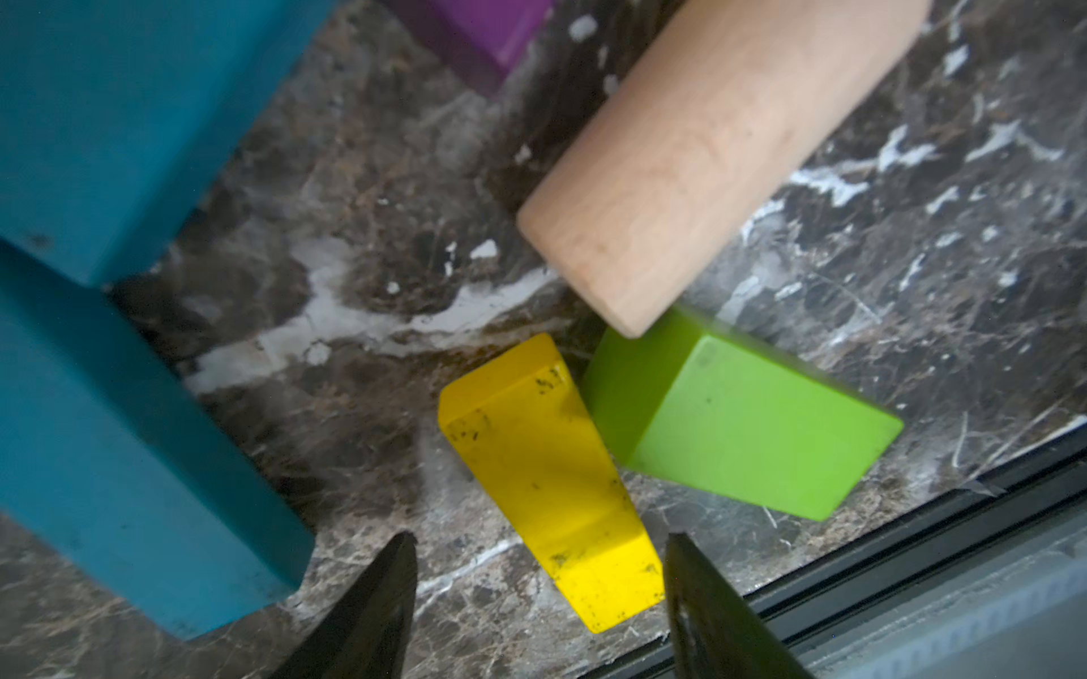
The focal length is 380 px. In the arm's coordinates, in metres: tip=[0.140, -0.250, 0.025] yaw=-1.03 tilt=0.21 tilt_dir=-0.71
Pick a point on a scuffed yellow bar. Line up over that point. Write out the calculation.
Scuffed yellow bar: pixel (547, 471)
Spot straight below the gripper: (536, 539)
Offset right in the image ≈ 0.003 m
Offset up in the image ≈ 0.022 m
Image right, in the arm's axes = (cos(yaw), sin(yaw)) = (cos(-1.03), sin(-1.03)) = (0.515, -0.857)
Image up, in the arm's axes = (-sin(yaw), cos(yaw)) = (0.857, 0.515)
Move = offset right × image right + offset up × image up = 0.003 × (0.515, -0.857) + 0.022 × (0.857, 0.515) = (0.020, 0.009) m
Target = tip + move = (0.140, -0.250) + (0.020, 0.009) = (0.160, -0.241) m
Distance to move = √(0.020² + 0.009²) = 0.022 m
Lined up before moving (within 0.02 m)? 0.022 ≥ 0.02, so no
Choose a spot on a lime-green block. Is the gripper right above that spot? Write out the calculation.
Lime-green block: pixel (734, 434)
Spot straight below the gripper: (536, 539)
Offset right in the image ≈ 0.036 m
Offset up in the image ≈ 0.038 m
Image right, in the arm's axes = (cos(yaw), sin(yaw)) = (cos(-1.03), sin(-1.03)) = (0.515, -0.857)
Image up, in the arm's axes = (-sin(yaw), cos(yaw)) = (0.857, 0.515)
Move = offset right × image right + offset up × image up = 0.036 × (0.515, -0.857) + 0.038 × (0.857, 0.515) = (0.051, -0.011) m
Target = tip + move = (0.140, -0.250) + (0.051, -0.011) = (0.191, -0.261) m
Distance to move = √(0.051² + (-0.011)²) = 0.052 m
Lined up (within 0.02 m)? 0.052 ≥ 0.02, so no
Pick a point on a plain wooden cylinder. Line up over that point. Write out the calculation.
Plain wooden cylinder: pixel (694, 159)
Spot straight below the gripper: (536, 539)
Offset right in the image ≈ 0.019 m
Offset up in the image ≈ 0.084 m
Image right, in the arm's axes = (cos(yaw), sin(yaw)) = (cos(-1.03), sin(-1.03)) = (0.515, -0.857)
Image up, in the arm's axes = (-sin(yaw), cos(yaw)) = (0.857, 0.515)
Move = offset right × image right + offset up × image up = 0.019 × (0.515, -0.857) + 0.084 × (0.857, 0.515) = (0.082, 0.027) m
Target = tip + move = (0.140, -0.250) + (0.082, 0.027) = (0.222, -0.223) m
Distance to move = √(0.082² + 0.027²) = 0.086 m
Lined up before moving (within 0.02 m)? 0.086 ≥ 0.02, so no
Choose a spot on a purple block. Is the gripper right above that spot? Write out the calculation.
Purple block: pixel (476, 29)
Spot straight below the gripper: (536, 539)
Offset right in the image ≈ -0.010 m
Offset up in the image ≈ 0.097 m
Image right, in the arm's axes = (cos(yaw), sin(yaw)) = (cos(-1.03), sin(-1.03)) = (0.515, -0.857)
Image up, in the arm's axes = (-sin(yaw), cos(yaw)) = (0.857, 0.515)
Move = offset right × image right + offset up × image up = -0.010 × (0.515, -0.857) + 0.097 × (0.857, 0.515) = (0.078, 0.059) m
Target = tip + move = (0.140, -0.250) + (0.078, 0.059) = (0.218, -0.191) m
Distance to move = √(0.078² + 0.059²) = 0.098 m
Lined up (within 0.02 m)? 0.098 ≥ 0.02, so no
